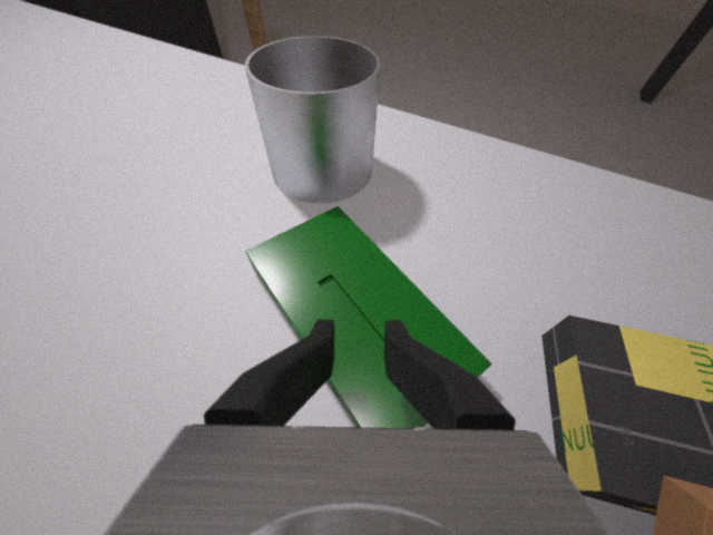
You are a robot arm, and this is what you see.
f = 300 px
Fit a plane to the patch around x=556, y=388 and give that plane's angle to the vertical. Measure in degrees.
around 0 degrees

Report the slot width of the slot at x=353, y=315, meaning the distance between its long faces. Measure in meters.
around 0.012 m

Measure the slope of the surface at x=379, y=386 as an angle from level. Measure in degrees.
around 0 degrees

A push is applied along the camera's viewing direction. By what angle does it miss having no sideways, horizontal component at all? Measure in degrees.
around 35 degrees

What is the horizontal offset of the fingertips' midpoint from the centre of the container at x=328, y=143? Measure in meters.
around 0.211 m

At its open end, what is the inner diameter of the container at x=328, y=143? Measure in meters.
around 0.099 m

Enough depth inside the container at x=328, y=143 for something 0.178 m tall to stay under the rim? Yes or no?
no

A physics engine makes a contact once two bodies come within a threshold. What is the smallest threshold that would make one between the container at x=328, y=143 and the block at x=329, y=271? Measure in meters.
around 0.028 m

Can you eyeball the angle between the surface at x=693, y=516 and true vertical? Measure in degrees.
around 0 degrees

